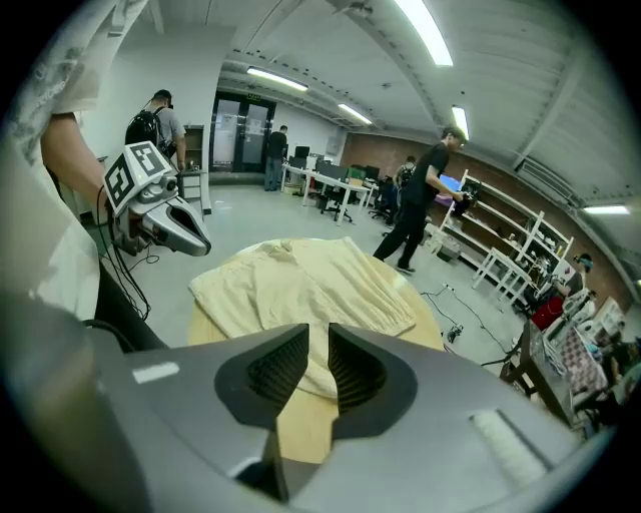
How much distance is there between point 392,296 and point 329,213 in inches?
117.99

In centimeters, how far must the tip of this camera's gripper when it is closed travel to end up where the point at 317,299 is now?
22.1

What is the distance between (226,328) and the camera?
0.720 feet

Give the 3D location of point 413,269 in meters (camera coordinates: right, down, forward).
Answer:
(1.309, 0.290, 1.981)

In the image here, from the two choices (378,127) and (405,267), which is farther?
(378,127)

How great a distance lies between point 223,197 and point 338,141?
4.760 m

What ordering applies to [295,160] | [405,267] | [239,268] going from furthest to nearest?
1. [295,160]
2. [405,267]
3. [239,268]

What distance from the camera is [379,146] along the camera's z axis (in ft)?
14.367

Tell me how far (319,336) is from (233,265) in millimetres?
267

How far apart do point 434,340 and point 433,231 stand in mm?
4052

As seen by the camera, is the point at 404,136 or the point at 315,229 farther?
the point at 404,136

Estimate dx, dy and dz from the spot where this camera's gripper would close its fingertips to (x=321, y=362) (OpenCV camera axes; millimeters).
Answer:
(4, 133, 107)

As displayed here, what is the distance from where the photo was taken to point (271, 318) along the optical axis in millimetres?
260

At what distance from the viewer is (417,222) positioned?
1364 mm

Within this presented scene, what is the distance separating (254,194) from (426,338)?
12.406 feet

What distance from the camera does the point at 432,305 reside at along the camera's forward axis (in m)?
1.448

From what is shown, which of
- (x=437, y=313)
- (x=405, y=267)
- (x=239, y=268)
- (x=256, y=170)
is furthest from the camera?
(x=256, y=170)

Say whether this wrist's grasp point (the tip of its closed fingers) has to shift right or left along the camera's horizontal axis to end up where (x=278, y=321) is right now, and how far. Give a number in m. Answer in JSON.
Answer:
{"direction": "left", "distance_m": 0.075}

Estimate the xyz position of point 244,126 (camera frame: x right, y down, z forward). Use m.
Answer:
(-2.201, -3.466, 3.292)

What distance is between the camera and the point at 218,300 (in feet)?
0.836

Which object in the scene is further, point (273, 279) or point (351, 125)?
point (351, 125)

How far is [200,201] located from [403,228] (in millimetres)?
2403

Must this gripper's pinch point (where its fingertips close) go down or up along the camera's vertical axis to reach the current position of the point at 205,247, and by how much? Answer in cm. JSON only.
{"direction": "up", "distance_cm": 5.4}

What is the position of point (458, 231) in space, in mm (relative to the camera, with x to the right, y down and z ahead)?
(3258, -409, 2891)

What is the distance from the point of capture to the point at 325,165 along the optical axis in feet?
8.589

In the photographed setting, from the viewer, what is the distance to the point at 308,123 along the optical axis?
4222mm

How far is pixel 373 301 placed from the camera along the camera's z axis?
1.139ft
